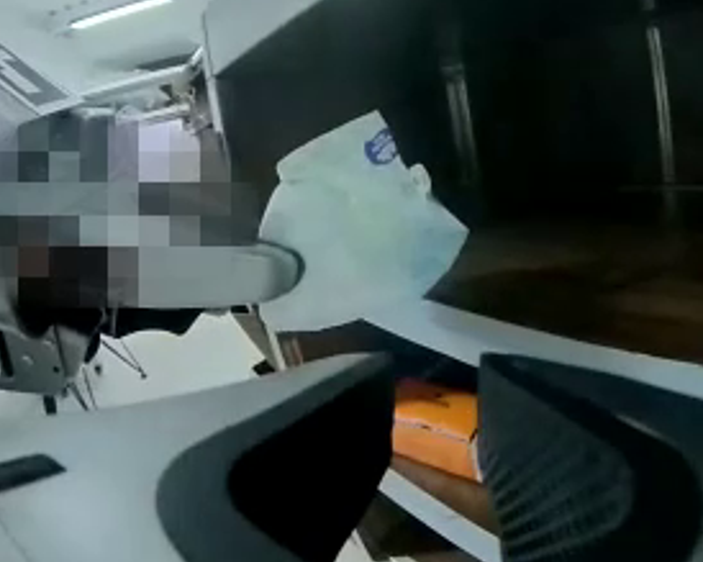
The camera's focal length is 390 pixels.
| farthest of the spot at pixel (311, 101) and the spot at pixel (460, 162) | the spot at pixel (460, 162) |
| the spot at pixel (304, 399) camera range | 9 cm |
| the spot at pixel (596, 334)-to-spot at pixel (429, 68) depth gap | 36 cm |
